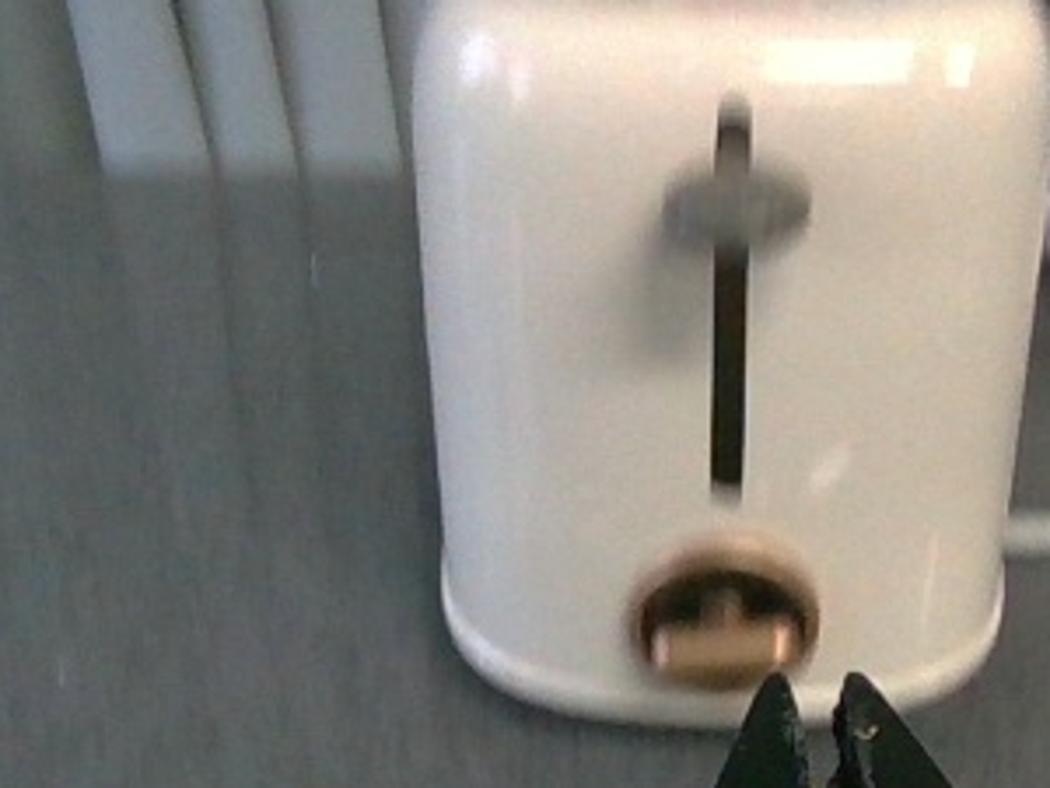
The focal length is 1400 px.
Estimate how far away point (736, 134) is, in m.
0.24
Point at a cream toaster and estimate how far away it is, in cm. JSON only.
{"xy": [736, 173], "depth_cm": 23.0}
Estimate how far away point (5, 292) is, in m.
0.54
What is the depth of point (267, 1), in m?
0.63
